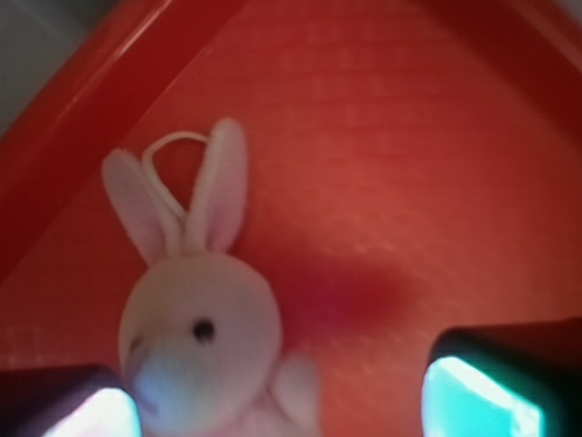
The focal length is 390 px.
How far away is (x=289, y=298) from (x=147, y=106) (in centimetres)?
7.9

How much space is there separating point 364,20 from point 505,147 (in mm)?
65

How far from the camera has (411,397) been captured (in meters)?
0.121

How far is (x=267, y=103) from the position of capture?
0.129 m

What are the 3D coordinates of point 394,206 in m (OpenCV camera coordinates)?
(0.034, -0.004, 0.128)

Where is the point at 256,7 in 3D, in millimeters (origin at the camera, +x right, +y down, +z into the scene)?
(-12, -73, 133)

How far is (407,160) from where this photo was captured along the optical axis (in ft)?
0.424

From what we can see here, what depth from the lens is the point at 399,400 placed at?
0.397ft

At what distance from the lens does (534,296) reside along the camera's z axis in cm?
12.6

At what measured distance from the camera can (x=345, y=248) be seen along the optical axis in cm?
12.6

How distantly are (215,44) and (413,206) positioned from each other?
3.38 inches

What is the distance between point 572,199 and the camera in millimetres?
130

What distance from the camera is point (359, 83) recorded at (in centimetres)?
13.1

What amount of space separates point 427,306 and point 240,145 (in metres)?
0.079

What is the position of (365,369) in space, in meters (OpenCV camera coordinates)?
(0.024, 0.049, 0.122)

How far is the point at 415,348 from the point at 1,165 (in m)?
0.141

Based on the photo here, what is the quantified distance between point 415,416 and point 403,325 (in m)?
0.030

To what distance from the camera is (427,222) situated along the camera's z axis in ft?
0.418
